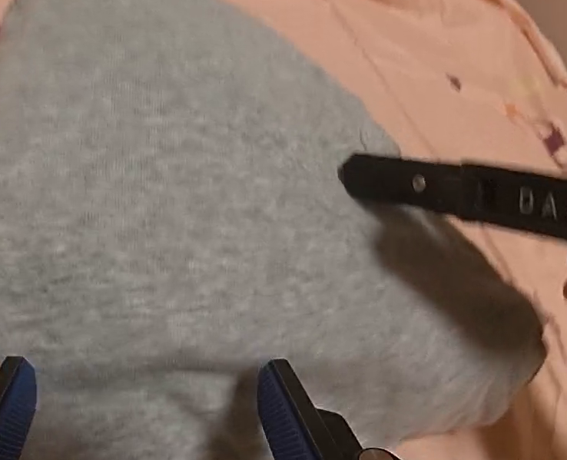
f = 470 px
- the point at column 272, row 384 camera range: 10.8 centimetres
- 3D dist the point at column 134, row 327 to the point at column 127, row 182: 4.0 centimetres
- farther target (the point at column 212, row 89, the point at column 127, row 182): The point at column 212, row 89
- distance from camera to the point at column 134, row 327: 11.5 centimetres
